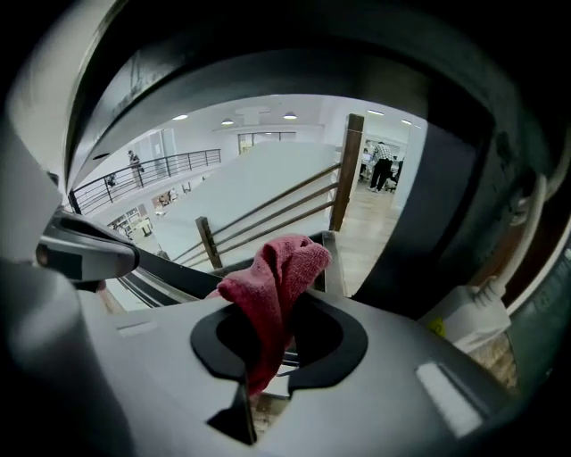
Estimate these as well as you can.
Question: From where the camera stands, is pixel (245, 112) or pixel (401, 171) closer?
Answer: pixel (401, 171)

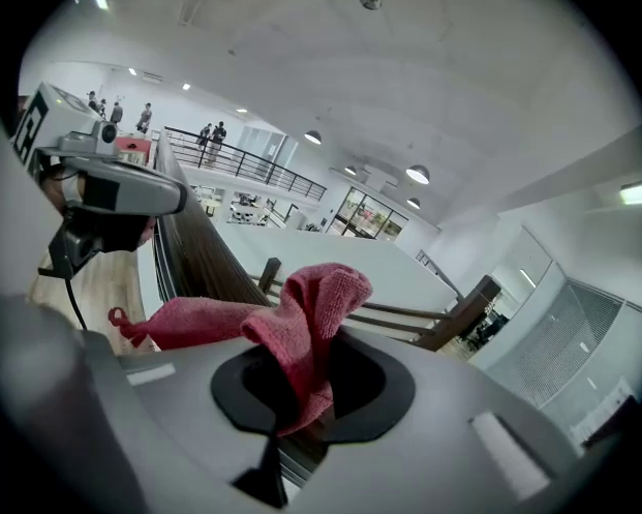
Question: From where the camera stands, is pixel (282, 112) or pixel (395, 253) closer?
Answer: pixel (395, 253)

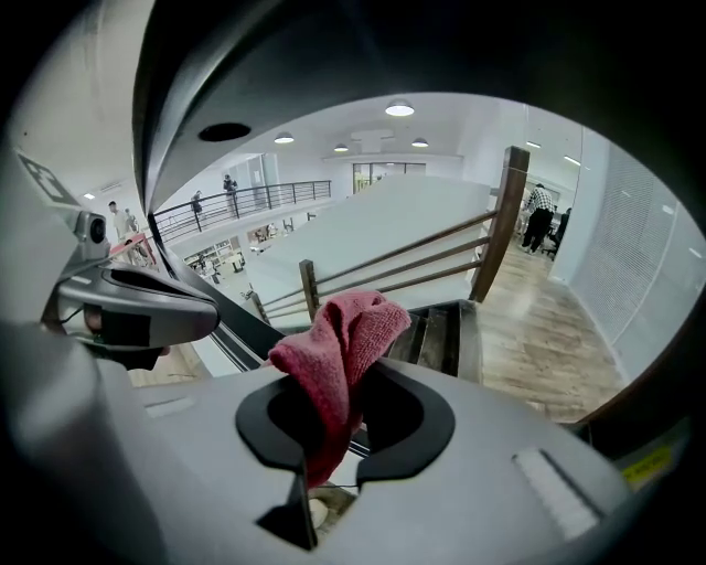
Question: From where the camera stands, is pixel (445, 278) or pixel (404, 157) closer?
Answer: pixel (445, 278)

